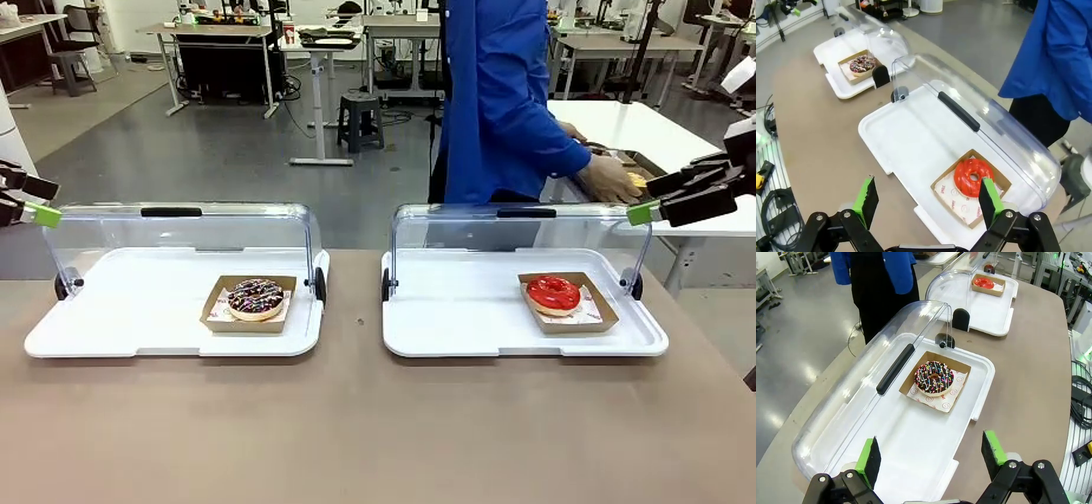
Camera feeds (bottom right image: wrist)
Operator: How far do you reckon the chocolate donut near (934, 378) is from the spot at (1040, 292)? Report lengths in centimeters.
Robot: ~76.0 cm
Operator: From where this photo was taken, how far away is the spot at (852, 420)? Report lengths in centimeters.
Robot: ~24.3 cm
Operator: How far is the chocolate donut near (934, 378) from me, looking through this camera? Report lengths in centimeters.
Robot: ~44.5 cm
